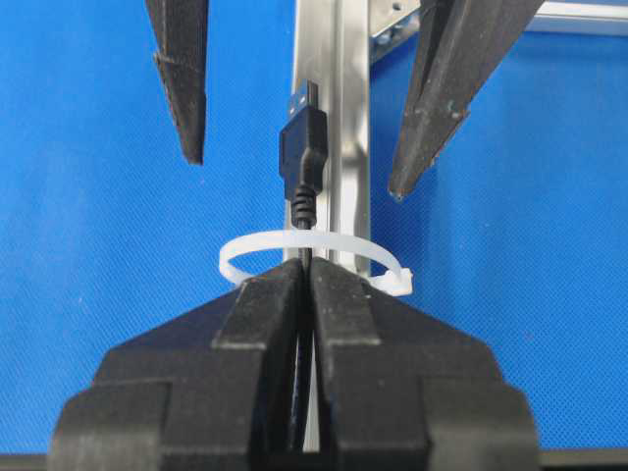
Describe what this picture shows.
Black gripper parts reach in from the top and bottom around a dark plug on a thin black cable, with a white loop, silver metal bars and a blue surface behind them.
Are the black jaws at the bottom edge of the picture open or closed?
Closed, or nearly so
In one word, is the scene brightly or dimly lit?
Brightly
Let me know the depth of pixel [585, 194].
25.2 centimetres
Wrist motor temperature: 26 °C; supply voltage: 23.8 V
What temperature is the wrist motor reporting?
26 °C
